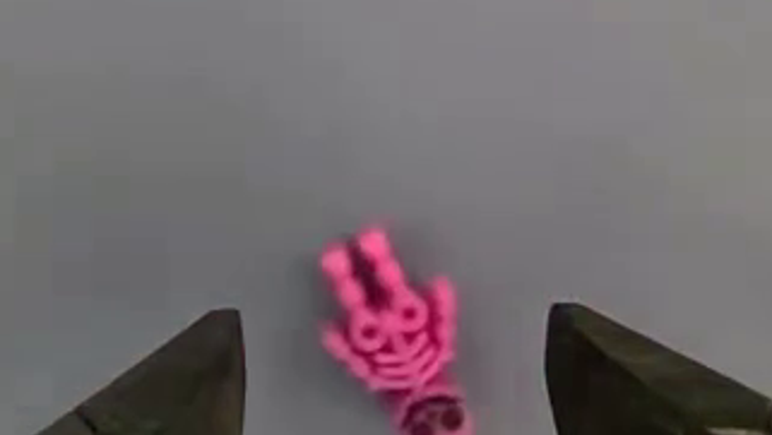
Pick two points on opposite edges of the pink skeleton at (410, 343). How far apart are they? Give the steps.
Real size ~ 1.8 cm
Edge pixels: (332, 354), (456, 337)
Apparent size = sqrt((456 - 332)**2 + (354 - 337)**2) = 125 px
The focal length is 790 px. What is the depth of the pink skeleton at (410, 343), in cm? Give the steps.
Depth = focal length * real size / apparent size = 790 * 1.8 / 125 = 11.4 cm
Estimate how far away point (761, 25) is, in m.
0.116
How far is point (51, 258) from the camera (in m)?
0.114
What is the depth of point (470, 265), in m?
0.119
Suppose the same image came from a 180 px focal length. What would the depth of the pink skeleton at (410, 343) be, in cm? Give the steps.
Depth = focal length * real size / apparent size = 180 * 1.8 / 125 = 2.6 cm
